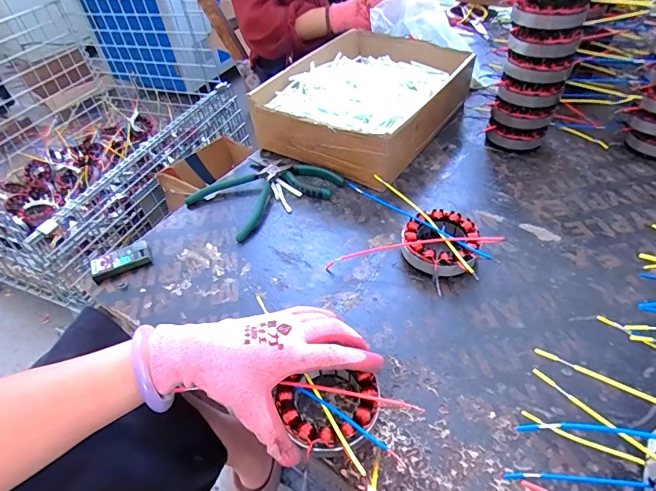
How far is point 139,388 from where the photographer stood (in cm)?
30.7

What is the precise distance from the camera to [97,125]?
161.9 cm

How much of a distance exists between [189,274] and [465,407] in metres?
0.329

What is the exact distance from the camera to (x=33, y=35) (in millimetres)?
1412

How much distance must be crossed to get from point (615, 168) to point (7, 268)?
140.6 centimetres

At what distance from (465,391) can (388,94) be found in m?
0.456

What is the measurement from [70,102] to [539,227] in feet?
5.867

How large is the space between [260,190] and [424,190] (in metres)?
0.232

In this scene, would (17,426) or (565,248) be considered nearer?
(17,426)

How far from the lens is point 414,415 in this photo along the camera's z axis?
0.349 metres

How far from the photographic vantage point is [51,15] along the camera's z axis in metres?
1.426

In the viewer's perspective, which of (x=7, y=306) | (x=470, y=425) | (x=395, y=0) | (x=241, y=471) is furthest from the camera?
(x=7, y=306)

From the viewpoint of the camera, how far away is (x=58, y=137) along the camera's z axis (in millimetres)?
1423

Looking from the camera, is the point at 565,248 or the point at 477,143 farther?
the point at 477,143

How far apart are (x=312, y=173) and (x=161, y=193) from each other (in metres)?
0.690

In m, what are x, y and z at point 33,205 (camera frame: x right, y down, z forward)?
(-0.851, -0.115, 1.167)

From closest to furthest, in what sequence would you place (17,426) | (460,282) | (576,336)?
(17,426) < (576,336) < (460,282)

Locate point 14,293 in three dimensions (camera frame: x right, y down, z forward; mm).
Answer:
(-974, 148, 1252)

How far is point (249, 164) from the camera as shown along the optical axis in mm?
627

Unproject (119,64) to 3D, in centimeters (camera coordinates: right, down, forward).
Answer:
(-76.5, -66.5, 148.1)

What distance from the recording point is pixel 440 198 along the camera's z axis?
548mm

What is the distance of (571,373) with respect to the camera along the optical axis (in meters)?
0.365

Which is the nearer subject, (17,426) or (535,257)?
(17,426)
